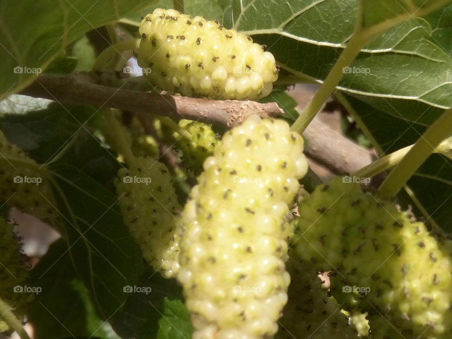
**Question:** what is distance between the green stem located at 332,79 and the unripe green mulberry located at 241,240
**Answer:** 2.6 cm

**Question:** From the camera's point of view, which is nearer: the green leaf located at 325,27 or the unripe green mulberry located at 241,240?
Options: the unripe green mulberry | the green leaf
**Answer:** the unripe green mulberry

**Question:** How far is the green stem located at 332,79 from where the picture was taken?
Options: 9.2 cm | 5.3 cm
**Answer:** 9.2 cm

